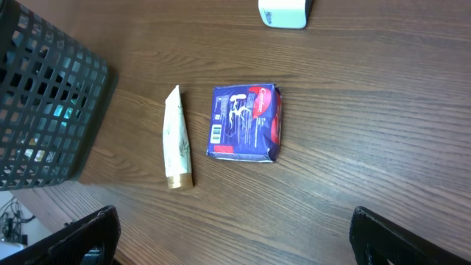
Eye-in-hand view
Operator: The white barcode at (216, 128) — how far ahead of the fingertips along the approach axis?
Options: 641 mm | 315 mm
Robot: 315 mm
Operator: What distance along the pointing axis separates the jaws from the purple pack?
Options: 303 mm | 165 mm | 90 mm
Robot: 303 mm
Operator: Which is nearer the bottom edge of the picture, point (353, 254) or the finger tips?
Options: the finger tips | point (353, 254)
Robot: point (353, 254)
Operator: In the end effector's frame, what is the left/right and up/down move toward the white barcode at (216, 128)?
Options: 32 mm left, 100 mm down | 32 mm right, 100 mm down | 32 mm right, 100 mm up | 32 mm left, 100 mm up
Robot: 32 mm left, 100 mm down
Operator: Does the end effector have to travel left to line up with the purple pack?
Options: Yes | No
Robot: No
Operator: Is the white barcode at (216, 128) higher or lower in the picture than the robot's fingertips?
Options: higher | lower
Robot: higher
